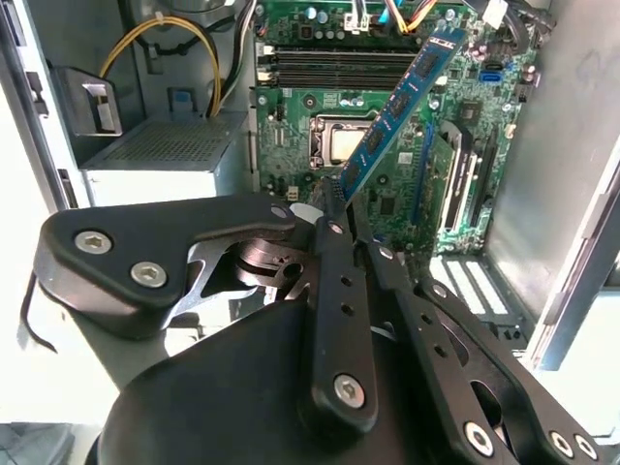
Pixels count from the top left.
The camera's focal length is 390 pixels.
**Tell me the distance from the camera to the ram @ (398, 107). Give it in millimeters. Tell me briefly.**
Depth: 154 mm.

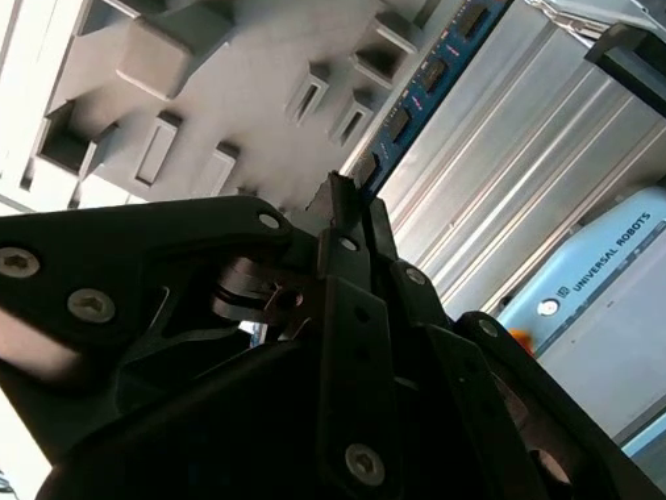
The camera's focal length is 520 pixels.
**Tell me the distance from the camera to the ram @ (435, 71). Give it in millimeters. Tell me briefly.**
Depth: 154 mm.

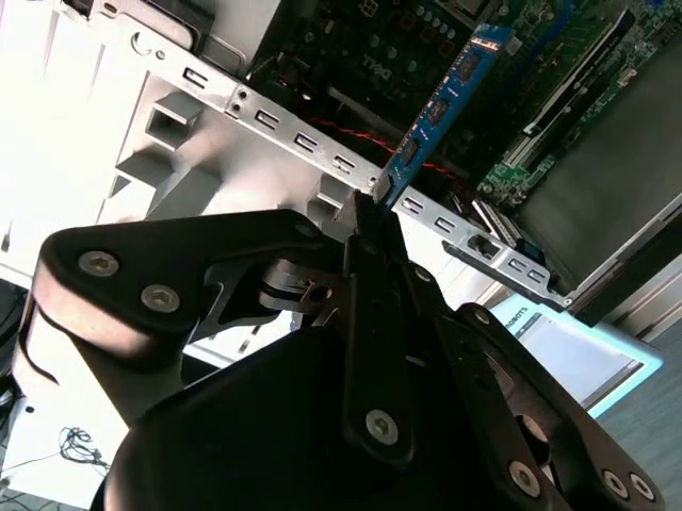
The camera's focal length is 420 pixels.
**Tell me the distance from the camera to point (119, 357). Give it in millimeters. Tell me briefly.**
Depth: 73 mm.

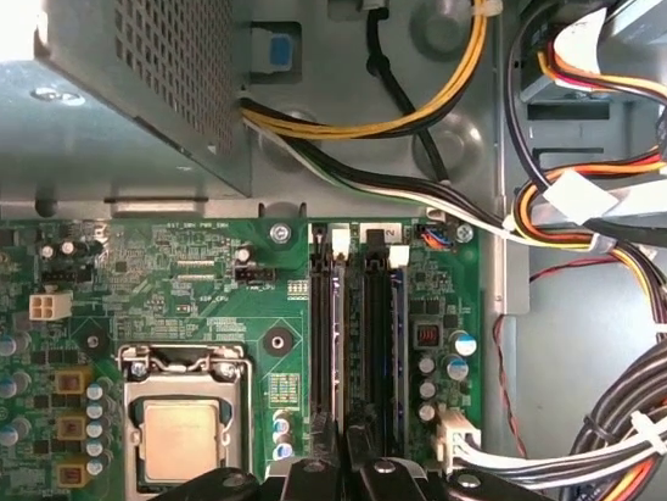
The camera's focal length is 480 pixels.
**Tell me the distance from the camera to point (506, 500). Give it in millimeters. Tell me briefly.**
Depth: 85 mm.

